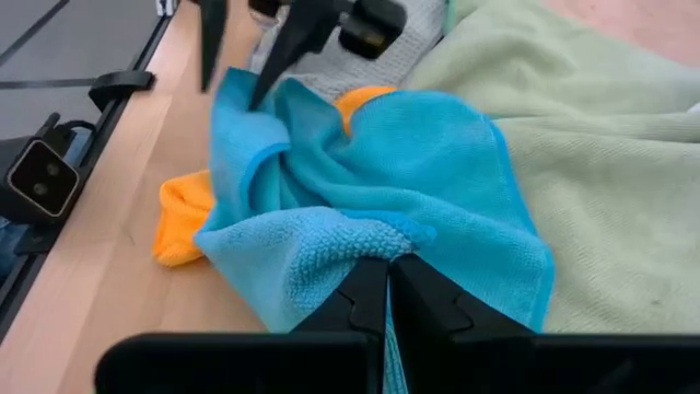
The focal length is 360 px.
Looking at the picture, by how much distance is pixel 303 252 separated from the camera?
10.6 centimetres

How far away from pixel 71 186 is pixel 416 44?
33.0 cm

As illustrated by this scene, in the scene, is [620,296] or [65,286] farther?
[65,286]

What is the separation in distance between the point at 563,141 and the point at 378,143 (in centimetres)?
12.5

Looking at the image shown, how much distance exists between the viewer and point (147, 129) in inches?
12.66

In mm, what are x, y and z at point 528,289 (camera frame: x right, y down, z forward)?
(89, 45, 176)

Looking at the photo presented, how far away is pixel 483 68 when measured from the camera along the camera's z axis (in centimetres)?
31.8

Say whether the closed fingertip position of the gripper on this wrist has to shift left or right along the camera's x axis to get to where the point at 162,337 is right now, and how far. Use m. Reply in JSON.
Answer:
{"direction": "left", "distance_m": 0.029}

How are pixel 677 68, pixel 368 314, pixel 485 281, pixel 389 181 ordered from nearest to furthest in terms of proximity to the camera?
pixel 368 314 < pixel 485 281 < pixel 389 181 < pixel 677 68

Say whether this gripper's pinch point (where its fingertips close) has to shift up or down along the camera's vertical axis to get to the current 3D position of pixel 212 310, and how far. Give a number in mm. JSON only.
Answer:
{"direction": "down", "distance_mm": 50}

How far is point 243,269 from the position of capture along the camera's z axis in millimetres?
149

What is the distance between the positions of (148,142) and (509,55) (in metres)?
0.335

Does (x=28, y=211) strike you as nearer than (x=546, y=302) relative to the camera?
No

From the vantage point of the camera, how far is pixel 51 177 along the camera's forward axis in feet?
0.815

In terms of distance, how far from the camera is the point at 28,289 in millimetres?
228

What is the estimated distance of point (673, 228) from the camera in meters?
0.232

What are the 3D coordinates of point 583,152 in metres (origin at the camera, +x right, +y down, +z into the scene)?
(0.157, -0.031, 0.237)

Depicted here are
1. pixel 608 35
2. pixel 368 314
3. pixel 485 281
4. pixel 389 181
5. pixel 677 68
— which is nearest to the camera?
pixel 368 314

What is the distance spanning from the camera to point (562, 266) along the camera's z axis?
20.4 centimetres

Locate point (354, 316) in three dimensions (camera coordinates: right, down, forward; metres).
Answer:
(0.001, 0.021, 0.063)

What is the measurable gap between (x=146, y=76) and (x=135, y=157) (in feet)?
0.370

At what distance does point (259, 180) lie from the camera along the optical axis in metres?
0.205

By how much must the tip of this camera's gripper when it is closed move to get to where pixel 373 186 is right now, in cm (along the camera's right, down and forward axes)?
(0.4, -2.6, 11.7)

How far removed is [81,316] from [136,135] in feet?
0.547

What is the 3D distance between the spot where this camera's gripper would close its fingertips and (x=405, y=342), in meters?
0.029

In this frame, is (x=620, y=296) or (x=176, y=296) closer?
(x=620, y=296)

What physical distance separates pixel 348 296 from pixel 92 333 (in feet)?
0.707
